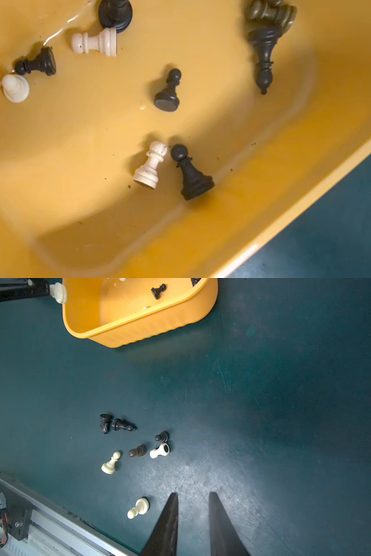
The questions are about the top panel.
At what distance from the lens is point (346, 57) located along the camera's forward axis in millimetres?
214

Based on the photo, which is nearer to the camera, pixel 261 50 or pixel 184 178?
pixel 184 178

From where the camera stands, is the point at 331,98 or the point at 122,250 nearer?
the point at 122,250

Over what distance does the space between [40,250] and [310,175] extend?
0.505 feet

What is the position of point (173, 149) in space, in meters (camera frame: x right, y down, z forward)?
(-0.009, 0.007, 0.197)

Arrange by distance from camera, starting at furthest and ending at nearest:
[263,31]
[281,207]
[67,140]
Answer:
[263,31]
[67,140]
[281,207]

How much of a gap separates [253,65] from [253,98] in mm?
19

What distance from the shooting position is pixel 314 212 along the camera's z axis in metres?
0.234

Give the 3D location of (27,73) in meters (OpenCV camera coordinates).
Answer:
(-0.094, -0.038, 0.170)

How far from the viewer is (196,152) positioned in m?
0.207

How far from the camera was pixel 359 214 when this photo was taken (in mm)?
244

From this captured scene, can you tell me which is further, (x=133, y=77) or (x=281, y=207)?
(x=133, y=77)

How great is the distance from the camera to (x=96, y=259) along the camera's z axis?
7.10 inches

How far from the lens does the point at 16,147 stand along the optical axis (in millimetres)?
168

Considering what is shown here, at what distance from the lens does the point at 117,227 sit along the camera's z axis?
18.7 cm

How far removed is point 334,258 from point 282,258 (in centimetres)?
3.7

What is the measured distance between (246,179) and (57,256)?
0.126 metres

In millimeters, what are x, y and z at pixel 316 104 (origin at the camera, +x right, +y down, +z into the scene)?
(76, -18, 223)

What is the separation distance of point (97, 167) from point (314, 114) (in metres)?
0.137

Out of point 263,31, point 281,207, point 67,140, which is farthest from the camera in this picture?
point 263,31

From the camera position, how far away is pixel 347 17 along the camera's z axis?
206 millimetres

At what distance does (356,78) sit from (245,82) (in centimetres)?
5.6

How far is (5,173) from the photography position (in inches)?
6.50
